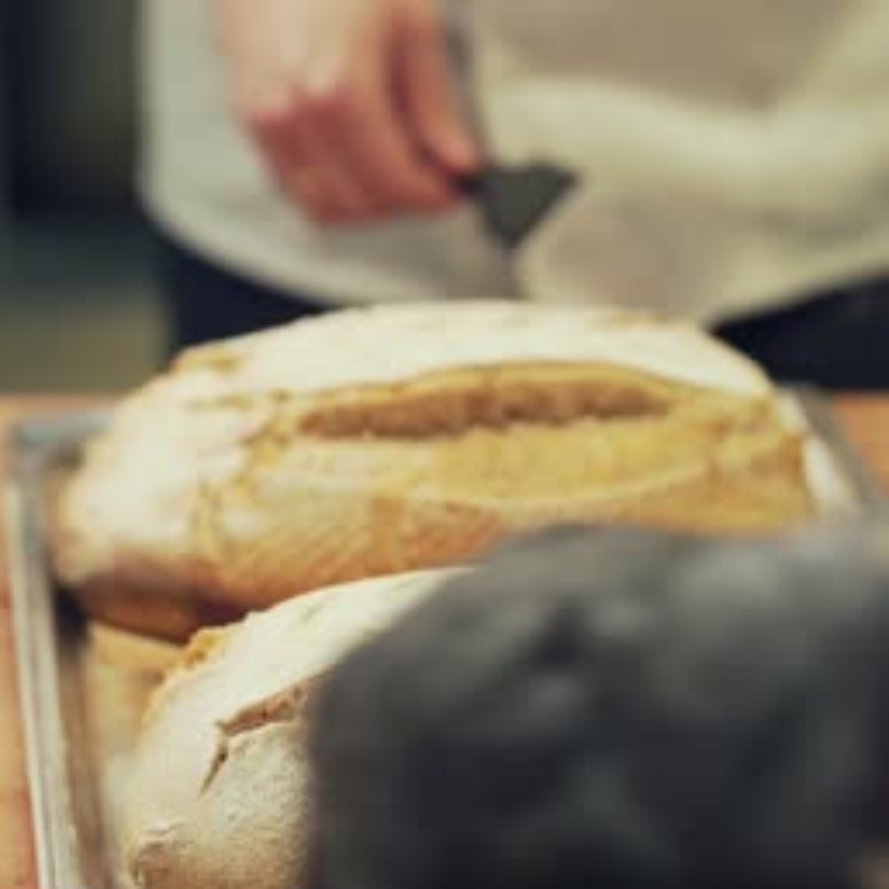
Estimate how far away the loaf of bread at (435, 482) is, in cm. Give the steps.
Edge pixels: (54, 525), (774, 387)
Real span ≈ 22.2 cm
Apparent span = √((774 - 54)² + (525 - 387)²) = 733 px
Focal length ≈ 3600 px
Distance = focal length · real span / apparent span = 3600 · 22.2 / 733 = 109.0 cm
